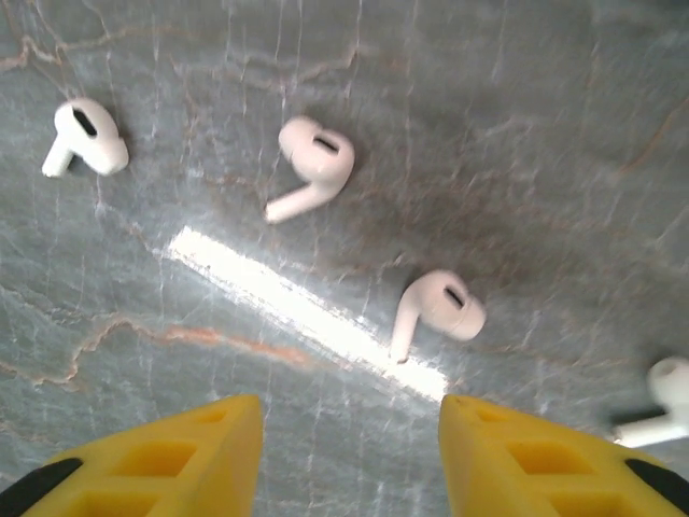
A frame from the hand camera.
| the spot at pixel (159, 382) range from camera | 15.8 centimeters. |
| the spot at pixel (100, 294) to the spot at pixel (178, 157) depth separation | 2.1 centimeters. |
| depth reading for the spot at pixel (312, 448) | 15.1 centimeters. |
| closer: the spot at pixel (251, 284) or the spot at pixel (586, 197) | The spot at pixel (586, 197). |
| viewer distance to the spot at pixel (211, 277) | 14.1 centimeters. |
